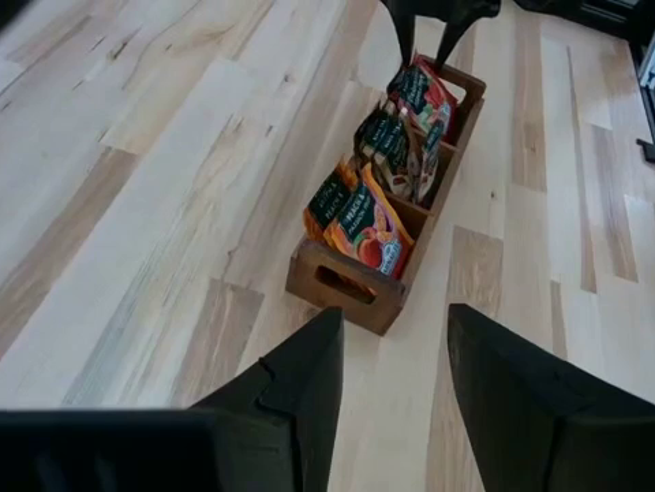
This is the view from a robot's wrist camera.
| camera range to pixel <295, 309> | 32 centimetres |
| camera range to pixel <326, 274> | 30 centimetres |
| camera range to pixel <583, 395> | 6 centimetres |
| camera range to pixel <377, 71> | 48 centimetres |
